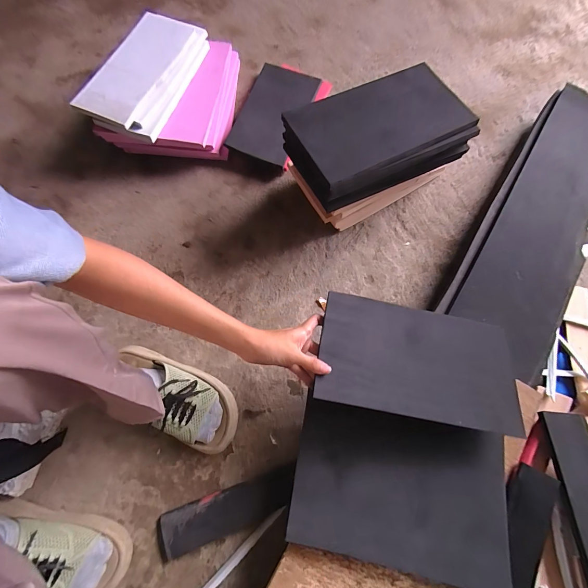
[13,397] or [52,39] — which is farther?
[52,39]

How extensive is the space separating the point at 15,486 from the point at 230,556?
326mm

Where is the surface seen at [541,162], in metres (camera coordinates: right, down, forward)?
(0.511, -0.272, 0.621)

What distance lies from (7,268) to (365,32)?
3.576 feet

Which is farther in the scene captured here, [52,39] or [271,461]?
[52,39]

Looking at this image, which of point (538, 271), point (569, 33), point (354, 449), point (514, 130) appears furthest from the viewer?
point (569, 33)

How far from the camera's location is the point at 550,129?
2.117 feet

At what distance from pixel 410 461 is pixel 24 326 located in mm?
455

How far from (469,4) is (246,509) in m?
1.435

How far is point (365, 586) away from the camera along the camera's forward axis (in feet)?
1.289

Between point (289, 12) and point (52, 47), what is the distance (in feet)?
2.068

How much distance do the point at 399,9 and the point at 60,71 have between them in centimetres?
94.5

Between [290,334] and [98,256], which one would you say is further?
[290,334]

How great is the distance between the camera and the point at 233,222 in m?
0.632

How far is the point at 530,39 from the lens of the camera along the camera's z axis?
2.880 ft

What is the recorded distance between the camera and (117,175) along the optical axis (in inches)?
25.88

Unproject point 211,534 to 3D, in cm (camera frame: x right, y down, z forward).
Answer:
(-12.8, 36.9, 46.2)

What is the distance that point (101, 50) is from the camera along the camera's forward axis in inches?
29.81

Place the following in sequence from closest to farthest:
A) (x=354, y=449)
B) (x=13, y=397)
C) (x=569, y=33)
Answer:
(x=13, y=397), (x=354, y=449), (x=569, y=33)

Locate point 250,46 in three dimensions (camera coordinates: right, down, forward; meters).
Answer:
(-0.118, -0.675, 0.818)

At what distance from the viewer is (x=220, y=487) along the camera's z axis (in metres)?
0.484

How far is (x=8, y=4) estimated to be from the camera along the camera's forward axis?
2.646ft

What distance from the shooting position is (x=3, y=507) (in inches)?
17.45
